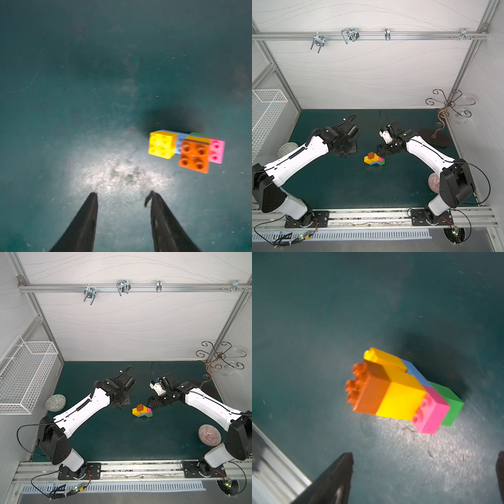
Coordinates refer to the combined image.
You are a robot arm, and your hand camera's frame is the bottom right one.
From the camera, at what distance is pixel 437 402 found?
14.5 centimetres

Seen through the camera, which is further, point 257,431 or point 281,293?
point 257,431

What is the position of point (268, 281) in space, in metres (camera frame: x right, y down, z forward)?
(-0.202, -0.175, 0.374)

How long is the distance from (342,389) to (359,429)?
66 mm

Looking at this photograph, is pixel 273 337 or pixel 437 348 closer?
pixel 437 348

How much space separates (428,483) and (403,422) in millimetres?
85

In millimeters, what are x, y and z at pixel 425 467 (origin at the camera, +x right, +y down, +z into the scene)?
(67, 115, 230)

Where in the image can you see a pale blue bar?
[416, 373]

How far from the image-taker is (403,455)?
24.7 cm

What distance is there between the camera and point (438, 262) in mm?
201

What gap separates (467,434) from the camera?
0.644 feet

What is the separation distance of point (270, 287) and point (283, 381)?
169mm

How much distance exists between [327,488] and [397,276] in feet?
0.785

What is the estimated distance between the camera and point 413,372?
18.4 cm

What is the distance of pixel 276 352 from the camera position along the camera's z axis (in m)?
0.375

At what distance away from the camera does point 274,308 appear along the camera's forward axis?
37.1cm

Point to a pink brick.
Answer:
(432, 412)

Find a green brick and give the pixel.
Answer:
(453,404)

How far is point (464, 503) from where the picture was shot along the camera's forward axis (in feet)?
0.671

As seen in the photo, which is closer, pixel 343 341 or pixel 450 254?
pixel 450 254
